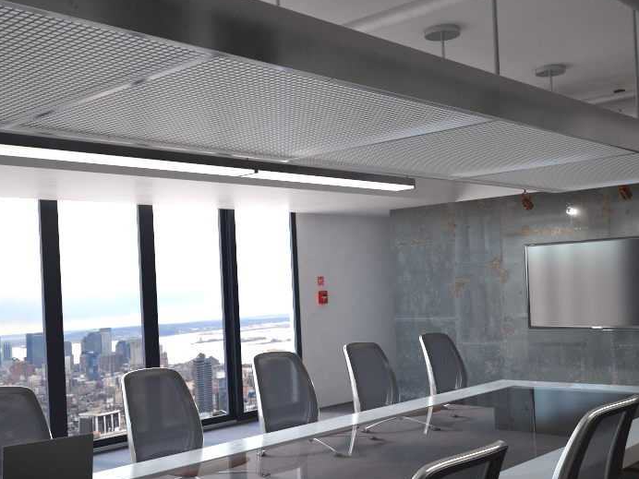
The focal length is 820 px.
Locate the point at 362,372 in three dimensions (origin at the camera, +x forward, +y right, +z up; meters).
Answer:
(5.88, 0.31, -0.96)

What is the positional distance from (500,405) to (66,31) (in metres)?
4.01

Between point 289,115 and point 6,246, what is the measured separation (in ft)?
17.0

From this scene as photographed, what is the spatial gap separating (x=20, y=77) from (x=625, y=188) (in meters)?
6.53

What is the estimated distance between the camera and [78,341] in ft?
27.0

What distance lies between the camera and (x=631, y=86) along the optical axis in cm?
784

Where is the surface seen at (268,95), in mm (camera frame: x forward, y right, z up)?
(3087, -191, 536)

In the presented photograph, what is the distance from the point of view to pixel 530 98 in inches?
152

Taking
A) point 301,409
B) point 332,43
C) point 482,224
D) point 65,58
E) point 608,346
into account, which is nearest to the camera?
point 65,58

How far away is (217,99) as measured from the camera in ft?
10.2

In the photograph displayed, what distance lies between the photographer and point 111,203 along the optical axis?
8.66m

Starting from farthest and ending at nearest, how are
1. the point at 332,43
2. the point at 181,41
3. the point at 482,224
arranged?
1. the point at 482,224
2. the point at 332,43
3. the point at 181,41

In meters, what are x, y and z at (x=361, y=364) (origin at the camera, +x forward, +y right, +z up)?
(5.92, 0.31, -0.91)

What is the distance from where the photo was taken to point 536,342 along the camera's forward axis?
9200 mm

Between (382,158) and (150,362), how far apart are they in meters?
4.98

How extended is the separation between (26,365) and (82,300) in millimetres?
869

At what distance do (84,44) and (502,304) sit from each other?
25.5 feet

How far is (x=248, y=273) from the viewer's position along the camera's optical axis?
32.6ft

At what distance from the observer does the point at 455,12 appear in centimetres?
546

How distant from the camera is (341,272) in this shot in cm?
1116

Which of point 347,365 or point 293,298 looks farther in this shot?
point 293,298

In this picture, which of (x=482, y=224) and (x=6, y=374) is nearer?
(x=6, y=374)

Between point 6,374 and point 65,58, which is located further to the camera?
point 6,374
